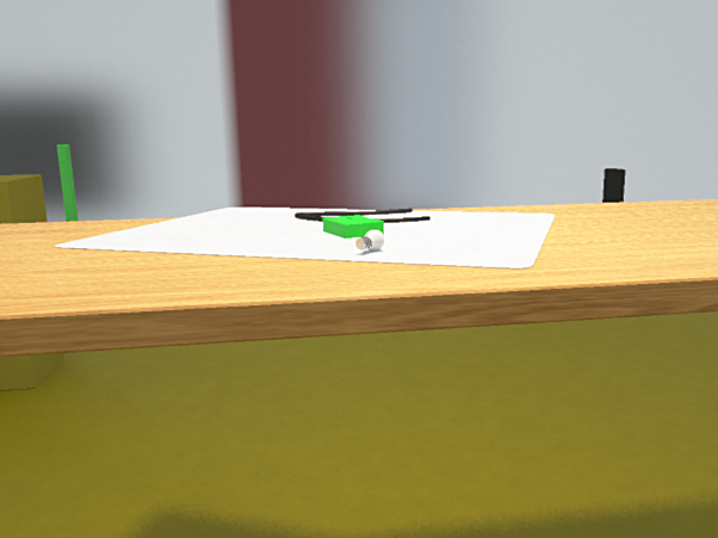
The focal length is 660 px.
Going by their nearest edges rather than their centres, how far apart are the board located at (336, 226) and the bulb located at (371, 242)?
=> 7 cm
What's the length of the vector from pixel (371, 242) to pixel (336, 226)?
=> 12 cm
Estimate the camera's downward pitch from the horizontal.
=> 12°
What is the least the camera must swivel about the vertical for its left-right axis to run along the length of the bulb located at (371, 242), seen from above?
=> 55°
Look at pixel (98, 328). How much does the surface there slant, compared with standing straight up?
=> 0°
